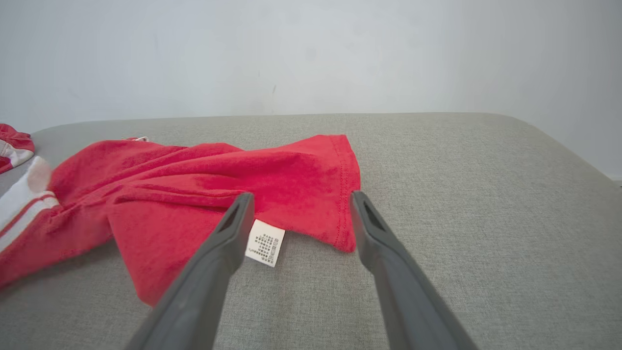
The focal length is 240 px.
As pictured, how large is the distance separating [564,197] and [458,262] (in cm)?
16.2

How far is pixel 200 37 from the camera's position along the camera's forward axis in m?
0.565

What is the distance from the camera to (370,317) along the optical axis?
0.527 feet

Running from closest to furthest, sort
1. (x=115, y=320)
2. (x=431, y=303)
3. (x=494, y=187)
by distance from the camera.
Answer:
(x=431, y=303), (x=115, y=320), (x=494, y=187)

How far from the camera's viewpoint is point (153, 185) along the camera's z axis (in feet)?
0.593

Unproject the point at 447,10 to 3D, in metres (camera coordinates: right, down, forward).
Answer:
(0.276, -0.333, 0.497)

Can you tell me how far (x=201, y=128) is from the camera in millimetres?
410

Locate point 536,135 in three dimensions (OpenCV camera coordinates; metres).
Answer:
(0.345, -0.061, 0.360)

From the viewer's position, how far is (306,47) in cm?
55.8

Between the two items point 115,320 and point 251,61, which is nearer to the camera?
point 115,320

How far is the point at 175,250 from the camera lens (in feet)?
0.539

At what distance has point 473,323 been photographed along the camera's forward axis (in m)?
0.152

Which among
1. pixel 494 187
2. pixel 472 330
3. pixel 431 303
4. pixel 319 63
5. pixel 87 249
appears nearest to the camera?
pixel 431 303

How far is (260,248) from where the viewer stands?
0.176 metres

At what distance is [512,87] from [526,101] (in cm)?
5.4

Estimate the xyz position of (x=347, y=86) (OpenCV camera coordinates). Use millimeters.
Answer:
(88, -214, 593)

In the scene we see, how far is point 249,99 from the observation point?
63.3cm

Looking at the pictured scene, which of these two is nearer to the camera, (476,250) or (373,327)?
(373,327)

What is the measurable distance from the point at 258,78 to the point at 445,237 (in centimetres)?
55.2

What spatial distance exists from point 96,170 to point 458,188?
14.82 inches

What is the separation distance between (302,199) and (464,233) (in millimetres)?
146

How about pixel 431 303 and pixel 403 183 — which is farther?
pixel 403 183

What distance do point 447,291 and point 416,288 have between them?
137 millimetres
